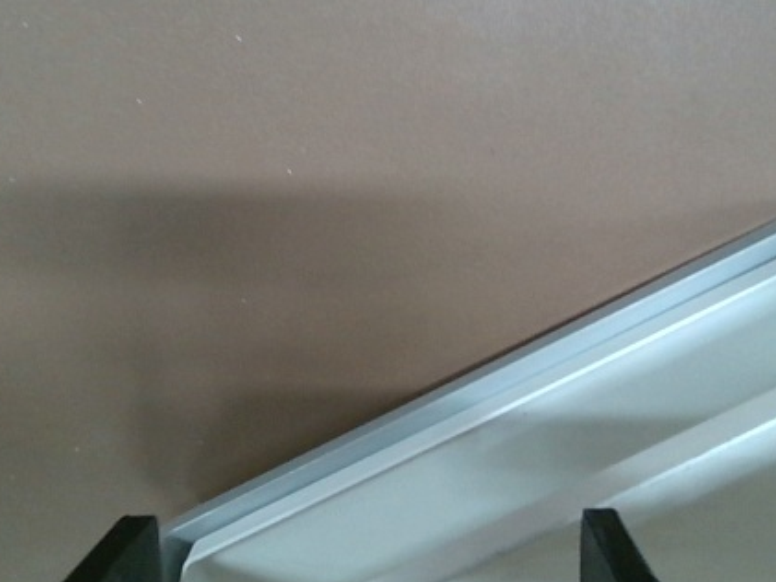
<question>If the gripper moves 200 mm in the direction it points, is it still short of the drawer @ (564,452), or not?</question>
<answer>No</answer>
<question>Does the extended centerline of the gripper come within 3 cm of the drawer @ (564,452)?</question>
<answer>No</answer>
